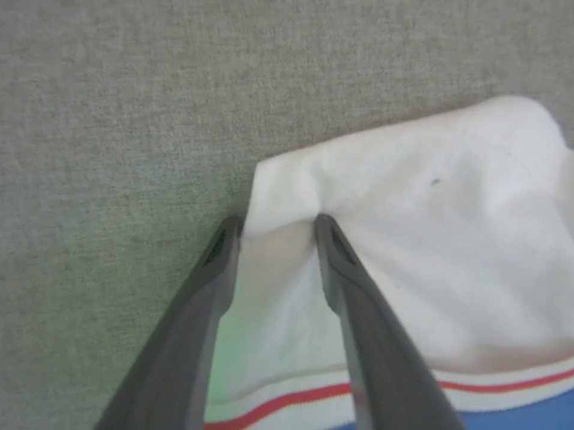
Looking through the camera, the point at (324,29) is about 10.6 centimetres away.
The distance between the camera and the point at (302,42) comes out to 10.5 centimetres.
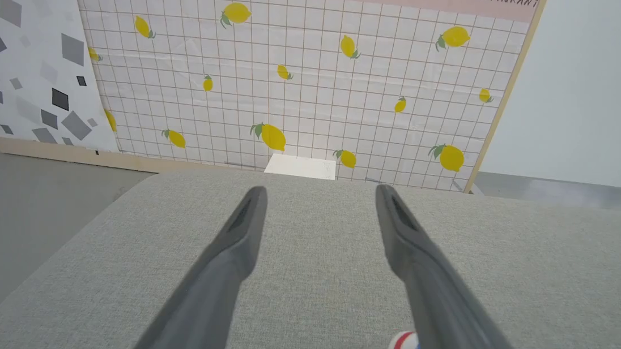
Looking through the camera, the point at (109,77) is about 87.2 centimetres away.
The distance between the camera and the point at (336,250) comes out to 29.3 centimetres.
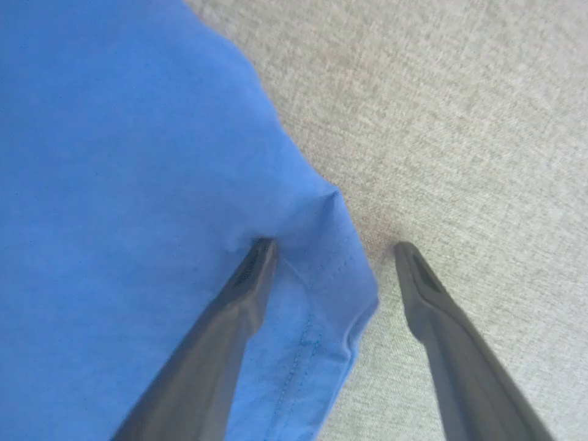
Looking through the camera, the point at (157,155) is about 8.4 centimetres away.
The distance between the camera and the point at (154,362) comes out to 10.3 centimetres.
